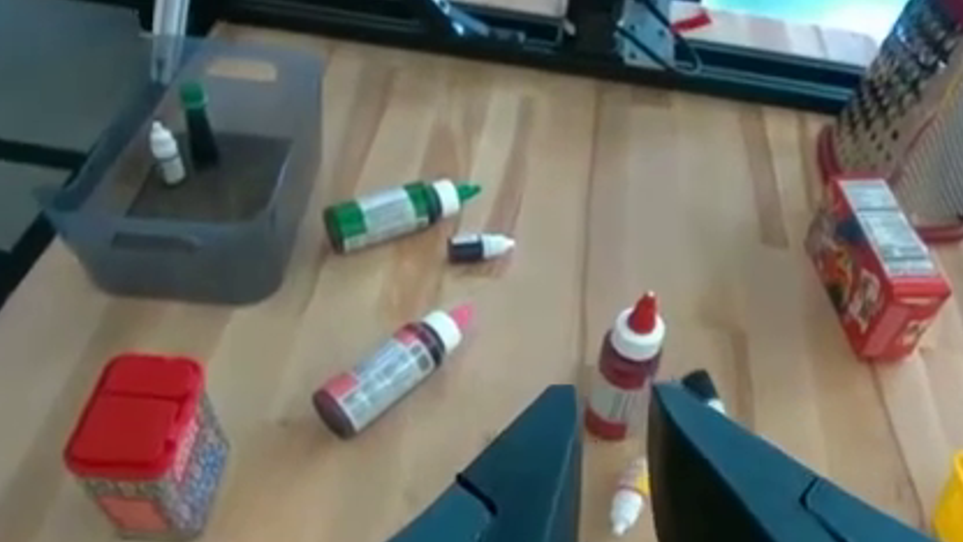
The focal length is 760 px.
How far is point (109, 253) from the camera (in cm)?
45.9
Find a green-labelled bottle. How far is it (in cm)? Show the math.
Position in the image: (383, 216)
Edges: (329, 231), (480, 188)
Span in the image = √((480 - 329)² + (231 - 188)²) = 157 px
Actual span ≈ 12.1 cm
Depth = focal length × actual span / span in the image = 760 × 12.1 / 157 = 58.6 cm
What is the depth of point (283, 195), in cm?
48.7
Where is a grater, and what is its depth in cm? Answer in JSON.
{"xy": [917, 135], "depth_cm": 57.5}
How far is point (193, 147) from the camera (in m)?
0.575
